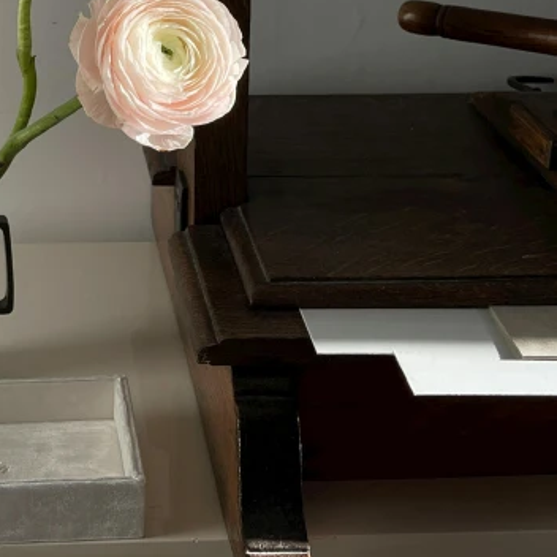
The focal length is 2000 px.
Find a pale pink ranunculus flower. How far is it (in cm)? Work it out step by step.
Location: (157, 60)
Edges: (75, 57), (246, 64)
Size in pixels = √((246 − 75)² + (64 − 57)²) = 171 px
Actual size ≈ 8.6 cm
Distance = focal length × actual size ÷ size in pixels = 2000 × 8.6 ÷ 171 = 100.6 cm
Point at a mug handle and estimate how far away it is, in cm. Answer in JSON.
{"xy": [10, 274], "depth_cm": 115.1}
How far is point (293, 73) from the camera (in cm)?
135.5
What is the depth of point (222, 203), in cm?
110.3
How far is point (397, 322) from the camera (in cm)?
99.6
